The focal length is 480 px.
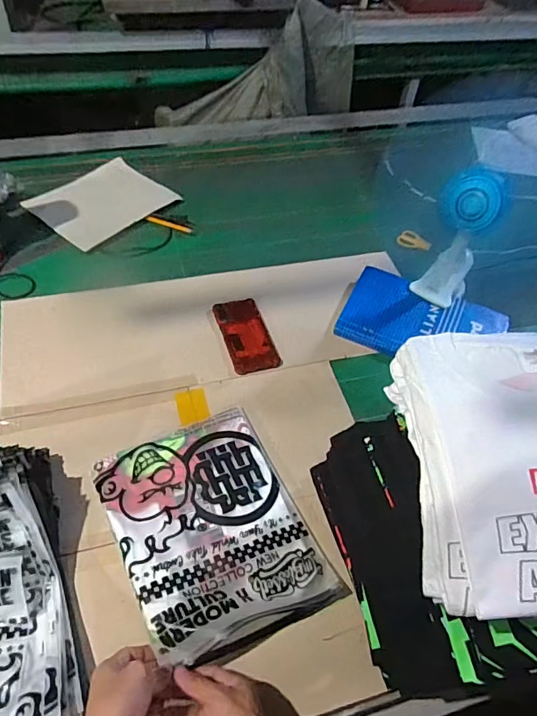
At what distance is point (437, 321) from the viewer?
0.88m

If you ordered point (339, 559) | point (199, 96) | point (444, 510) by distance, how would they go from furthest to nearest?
point (199, 96), point (339, 559), point (444, 510)

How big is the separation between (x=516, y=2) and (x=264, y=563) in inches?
89.65

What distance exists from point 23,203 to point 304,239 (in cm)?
60.2

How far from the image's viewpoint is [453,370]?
0.48 metres

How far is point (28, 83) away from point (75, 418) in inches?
57.98

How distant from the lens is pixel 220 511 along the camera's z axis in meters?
0.63

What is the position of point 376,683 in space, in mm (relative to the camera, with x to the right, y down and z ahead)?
(126, 378, 523)

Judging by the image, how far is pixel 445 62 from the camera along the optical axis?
6.260 ft

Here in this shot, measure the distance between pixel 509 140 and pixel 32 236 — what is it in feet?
3.87

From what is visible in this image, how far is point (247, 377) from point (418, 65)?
1673mm

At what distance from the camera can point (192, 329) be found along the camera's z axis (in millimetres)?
850

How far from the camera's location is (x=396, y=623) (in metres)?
0.50

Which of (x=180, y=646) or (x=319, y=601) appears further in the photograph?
(x=319, y=601)

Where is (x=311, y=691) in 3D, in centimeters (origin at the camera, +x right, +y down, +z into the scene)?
(5.0, 39.4, 53.0)

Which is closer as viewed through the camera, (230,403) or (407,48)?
(230,403)

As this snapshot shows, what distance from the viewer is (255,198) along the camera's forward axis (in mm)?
1121

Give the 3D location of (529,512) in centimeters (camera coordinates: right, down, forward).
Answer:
(22.1, 13.3, 40.0)

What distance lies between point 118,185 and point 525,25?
5.750ft

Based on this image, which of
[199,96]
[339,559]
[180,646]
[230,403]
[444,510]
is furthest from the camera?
[199,96]

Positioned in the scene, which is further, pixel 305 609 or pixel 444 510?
pixel 305 609

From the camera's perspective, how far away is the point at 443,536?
0.41 meters

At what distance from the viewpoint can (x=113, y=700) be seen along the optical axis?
0.40 m
